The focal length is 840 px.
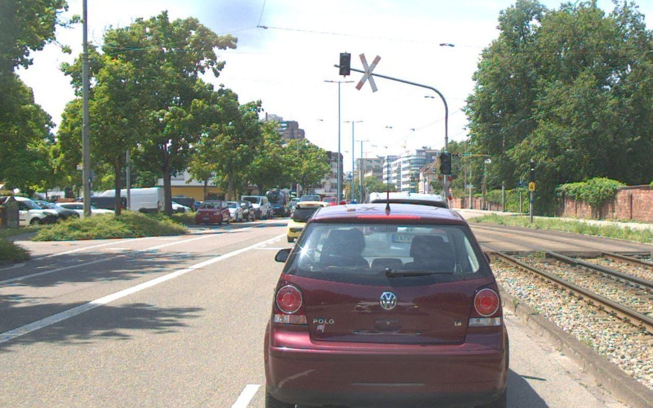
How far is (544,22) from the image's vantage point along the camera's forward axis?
6891cm

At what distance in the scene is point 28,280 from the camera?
56.2ft

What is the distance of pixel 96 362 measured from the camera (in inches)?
317

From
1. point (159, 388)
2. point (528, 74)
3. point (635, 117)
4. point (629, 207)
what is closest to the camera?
point (159, 388)

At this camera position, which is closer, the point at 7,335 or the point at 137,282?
the point at 7,335

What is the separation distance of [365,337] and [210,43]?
46.5 meters

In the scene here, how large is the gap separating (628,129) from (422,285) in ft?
217

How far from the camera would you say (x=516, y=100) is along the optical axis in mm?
71723

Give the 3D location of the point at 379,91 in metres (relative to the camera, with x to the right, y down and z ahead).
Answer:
(1.89, -3.81, 29.78)

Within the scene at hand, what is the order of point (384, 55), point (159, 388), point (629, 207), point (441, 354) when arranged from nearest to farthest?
point (441, 354) → point (159, 388) → point (384, 55) → point (629, 207)

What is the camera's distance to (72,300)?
42.2ft

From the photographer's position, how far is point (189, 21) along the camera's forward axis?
5027 cm

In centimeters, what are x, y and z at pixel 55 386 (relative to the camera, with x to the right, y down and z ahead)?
(-217, 139, 696)

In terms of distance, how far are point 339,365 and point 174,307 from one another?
289 inches

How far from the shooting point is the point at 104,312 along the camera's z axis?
11466mm

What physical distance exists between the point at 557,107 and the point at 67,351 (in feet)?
201

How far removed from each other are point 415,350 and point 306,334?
68cm

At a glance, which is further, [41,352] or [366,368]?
[41,352]

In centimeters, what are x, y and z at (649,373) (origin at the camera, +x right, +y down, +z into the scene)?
(291, 146, 744)

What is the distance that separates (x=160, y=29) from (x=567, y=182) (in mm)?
33094

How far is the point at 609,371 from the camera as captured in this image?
284 inches

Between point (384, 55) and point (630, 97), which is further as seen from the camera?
point (630, 97)

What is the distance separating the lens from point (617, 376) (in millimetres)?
6941
